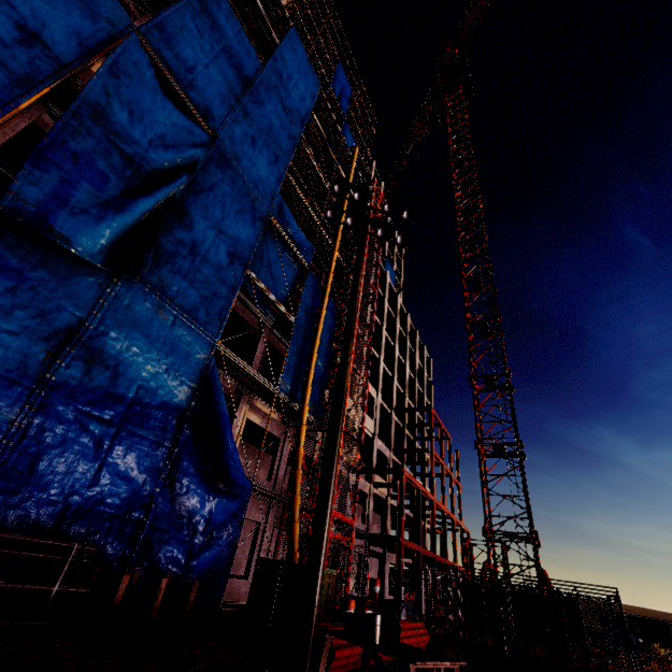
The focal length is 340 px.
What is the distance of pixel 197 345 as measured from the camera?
1206cm

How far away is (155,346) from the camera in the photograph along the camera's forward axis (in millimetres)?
10629

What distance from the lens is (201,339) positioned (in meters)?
12.3

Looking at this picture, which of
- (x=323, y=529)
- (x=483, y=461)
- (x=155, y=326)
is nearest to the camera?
(x=323, y=529)

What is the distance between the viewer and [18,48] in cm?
853

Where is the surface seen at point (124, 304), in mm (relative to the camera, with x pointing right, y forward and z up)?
(-6165, 9950, 914)

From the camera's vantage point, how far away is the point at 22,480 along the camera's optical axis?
24.2ft

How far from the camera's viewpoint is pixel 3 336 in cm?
746

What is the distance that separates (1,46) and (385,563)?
33.7m

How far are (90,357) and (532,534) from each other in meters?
22.0

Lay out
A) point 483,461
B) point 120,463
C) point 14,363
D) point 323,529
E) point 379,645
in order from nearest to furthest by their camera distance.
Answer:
1. point 379,645
2. point 323,529
3. point 14,363
4. point 120,463
5. point 483,461

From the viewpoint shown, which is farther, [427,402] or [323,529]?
[427,402]

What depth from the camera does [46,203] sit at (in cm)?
816

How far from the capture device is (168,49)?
13.0m

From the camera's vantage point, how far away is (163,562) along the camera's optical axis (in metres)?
9.74

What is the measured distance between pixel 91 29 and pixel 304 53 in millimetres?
18689

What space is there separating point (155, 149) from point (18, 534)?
36.4 ft

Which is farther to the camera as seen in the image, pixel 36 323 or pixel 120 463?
pixel 120 463

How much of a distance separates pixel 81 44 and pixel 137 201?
479 centimetres

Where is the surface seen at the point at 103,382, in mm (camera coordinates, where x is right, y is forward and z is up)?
(-6195, 9132, -1226)

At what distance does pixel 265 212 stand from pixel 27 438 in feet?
42.9

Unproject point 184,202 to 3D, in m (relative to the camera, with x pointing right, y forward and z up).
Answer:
(-5.56, 12.52, 4.90)

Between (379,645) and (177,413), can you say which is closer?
(379,645)
